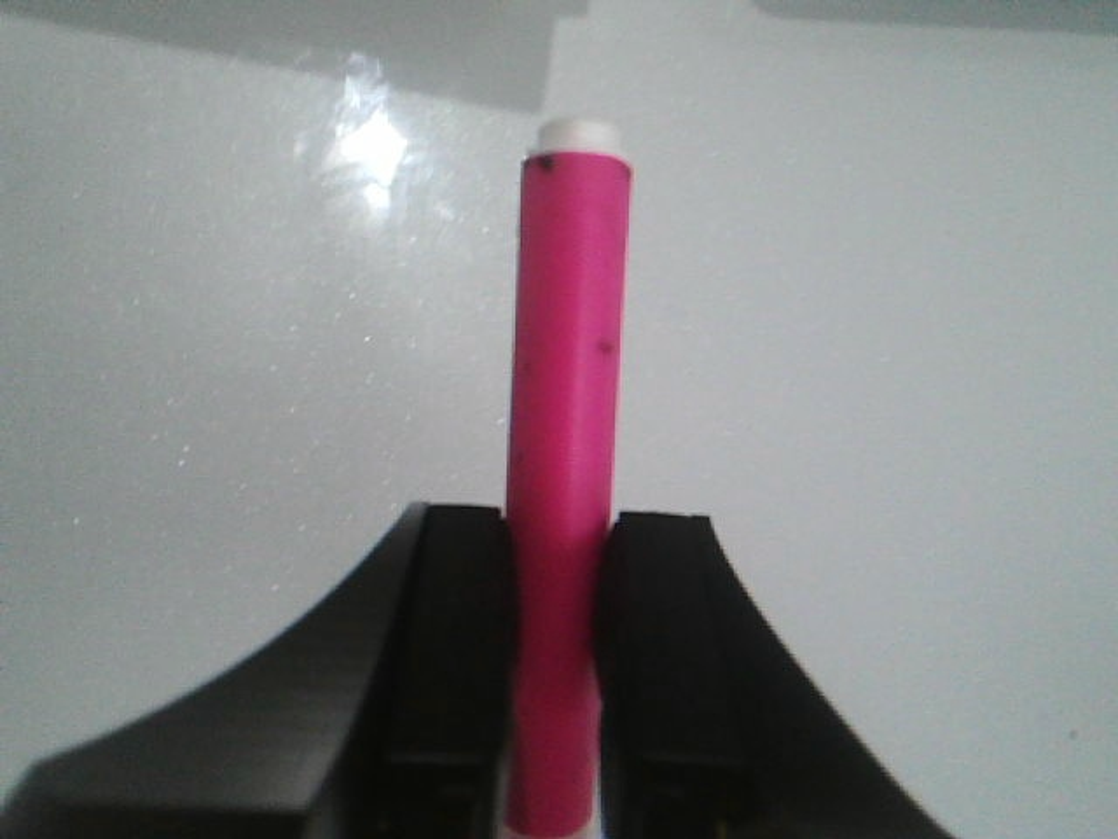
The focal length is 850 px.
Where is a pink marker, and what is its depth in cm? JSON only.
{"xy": [570, 317], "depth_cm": 11.0}
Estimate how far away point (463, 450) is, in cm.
21.1
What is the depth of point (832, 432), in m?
0.222
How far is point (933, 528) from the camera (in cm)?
22.0
